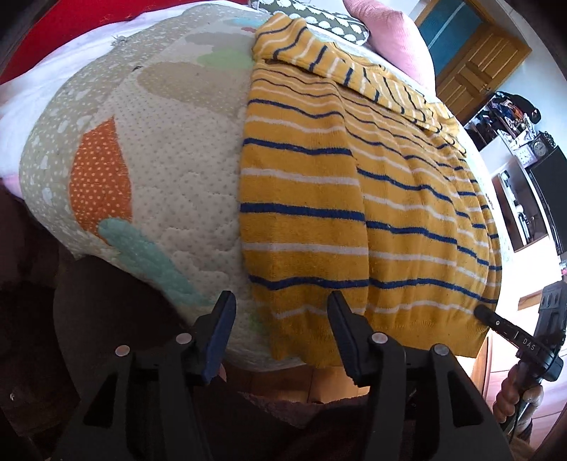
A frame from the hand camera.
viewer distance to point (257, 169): 118 millimeters
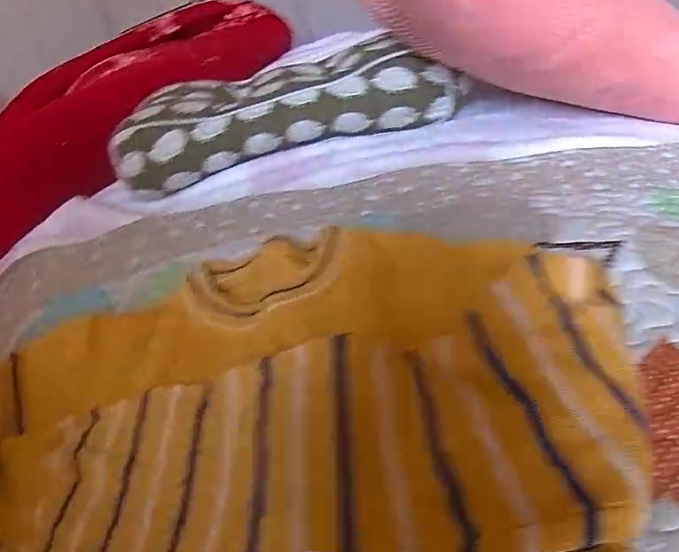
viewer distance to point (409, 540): 178 millimeters
